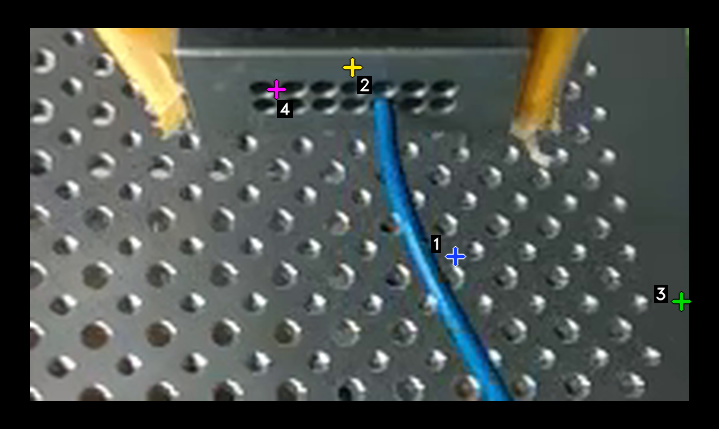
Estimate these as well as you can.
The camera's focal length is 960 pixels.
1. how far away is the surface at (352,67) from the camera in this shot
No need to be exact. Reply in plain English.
Around 11 cm.
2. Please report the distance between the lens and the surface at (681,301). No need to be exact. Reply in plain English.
Maybe 35 cm.
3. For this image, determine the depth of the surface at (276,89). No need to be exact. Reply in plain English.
It's roughly 12 cm from the lens.
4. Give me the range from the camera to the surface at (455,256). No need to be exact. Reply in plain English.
Approximately 34 cm.
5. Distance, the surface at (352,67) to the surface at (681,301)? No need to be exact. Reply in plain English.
I get 27 cm.
